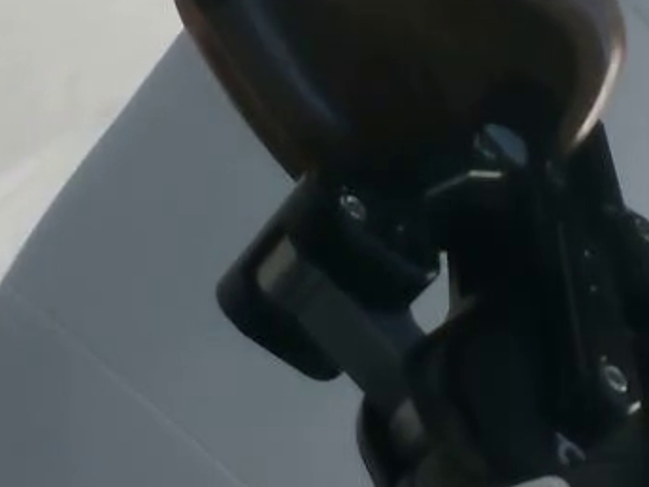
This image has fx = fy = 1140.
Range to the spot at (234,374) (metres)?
1.394 metres
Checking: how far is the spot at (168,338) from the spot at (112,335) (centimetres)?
6.7 centimetres
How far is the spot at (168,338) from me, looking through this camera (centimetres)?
138.8 centimetres
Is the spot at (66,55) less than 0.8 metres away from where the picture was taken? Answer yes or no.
yes
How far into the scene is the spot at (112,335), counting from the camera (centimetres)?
138.8 centimetres
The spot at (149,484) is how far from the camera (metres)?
1.415 metres
